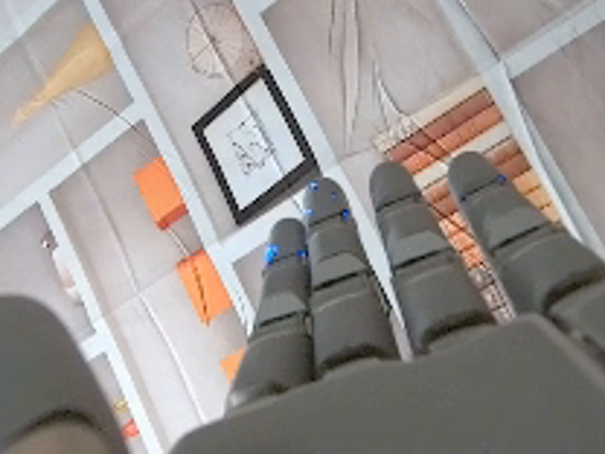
Input: Is point (510, 158) or point (225, 289) the nearer one?
Output: point (510, 158)
Input: Between point (525, 106) and point (225, 289), what's the distance?
Output: about 0.313 m
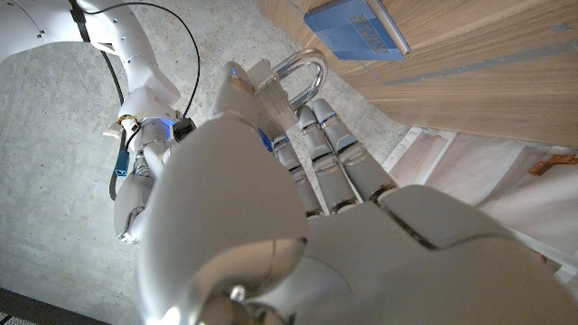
Input: Is point (68, 272) or point (178, 31) the nearer one?
Output: point (178, 31)
Input: Between point (178, 31) and point (302, 138), what's the distance?
Output: about 0.611 m
